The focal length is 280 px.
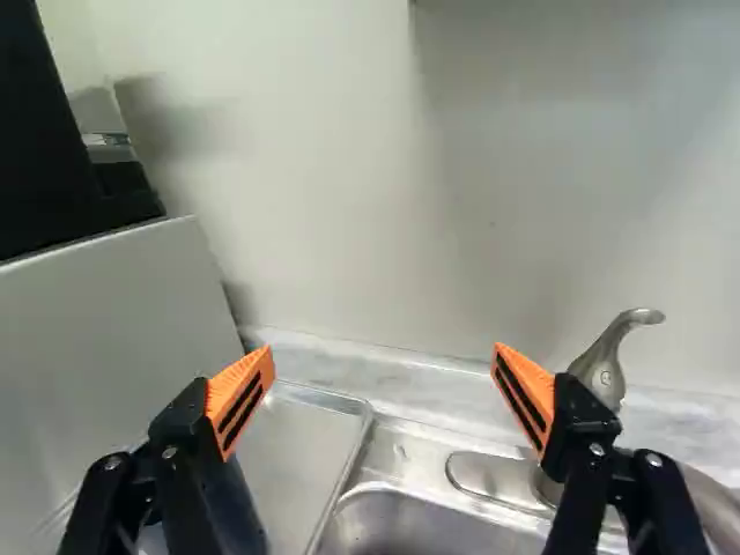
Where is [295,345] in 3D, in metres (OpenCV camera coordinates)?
(-0.152, 0.101, 0.488)

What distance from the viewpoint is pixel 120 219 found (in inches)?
12.34

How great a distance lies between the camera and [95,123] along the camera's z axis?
11.65 inches

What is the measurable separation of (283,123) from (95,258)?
0.837 ft

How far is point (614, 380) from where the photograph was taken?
9.52 inches

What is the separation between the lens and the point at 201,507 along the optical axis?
86 mm

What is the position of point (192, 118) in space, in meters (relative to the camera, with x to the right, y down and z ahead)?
(-0.269, -0.242, 0.387)

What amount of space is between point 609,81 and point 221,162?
0.47 metres

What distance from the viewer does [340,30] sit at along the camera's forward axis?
28.9cm

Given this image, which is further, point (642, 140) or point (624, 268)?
point (624, 268)

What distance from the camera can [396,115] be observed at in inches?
12.07

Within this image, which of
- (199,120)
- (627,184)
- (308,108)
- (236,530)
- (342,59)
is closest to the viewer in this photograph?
(236,530)

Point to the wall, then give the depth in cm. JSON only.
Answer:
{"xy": [347, 175], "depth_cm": 35.3}

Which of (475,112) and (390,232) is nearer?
(475,112)

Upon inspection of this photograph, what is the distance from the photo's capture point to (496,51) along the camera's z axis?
0.843 ft

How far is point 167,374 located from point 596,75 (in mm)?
570

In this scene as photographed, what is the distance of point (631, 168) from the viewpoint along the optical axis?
26.3 centimetres

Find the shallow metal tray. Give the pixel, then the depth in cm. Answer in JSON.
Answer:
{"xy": [301, 451], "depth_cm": 40.2}

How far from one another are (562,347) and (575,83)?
0.30 m
